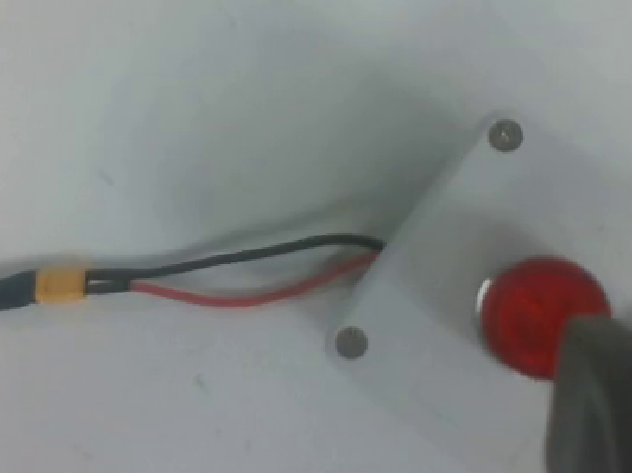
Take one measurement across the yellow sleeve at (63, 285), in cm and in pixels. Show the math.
Physical size ~ 1.5 cm
Opposite edges: (35, 285), (85, 285)
Size in pixels = 85 - 35 = 50 px
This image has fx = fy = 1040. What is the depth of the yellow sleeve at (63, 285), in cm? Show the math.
Distance = focal length * physical size / size in pixels = 1040 * 1.5 / 50 = 31.2 cm
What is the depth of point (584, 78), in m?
0.295
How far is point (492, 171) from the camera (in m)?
0.232
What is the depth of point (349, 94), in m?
0.309
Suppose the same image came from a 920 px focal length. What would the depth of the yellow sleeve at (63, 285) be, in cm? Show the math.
Distance = focal length * physical size / size in pixels = 920 * 1.5 / 50 = 27.6 cm
